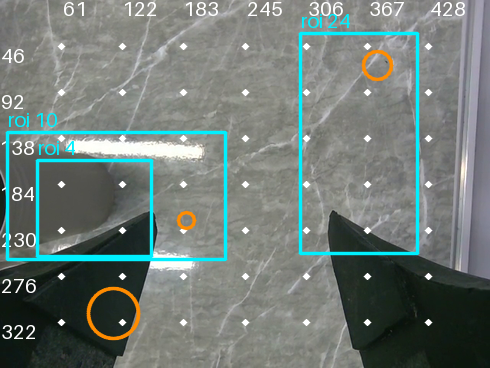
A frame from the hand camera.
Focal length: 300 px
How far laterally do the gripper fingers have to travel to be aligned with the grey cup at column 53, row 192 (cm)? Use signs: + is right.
-18.0
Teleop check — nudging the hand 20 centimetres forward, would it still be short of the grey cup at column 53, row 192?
no
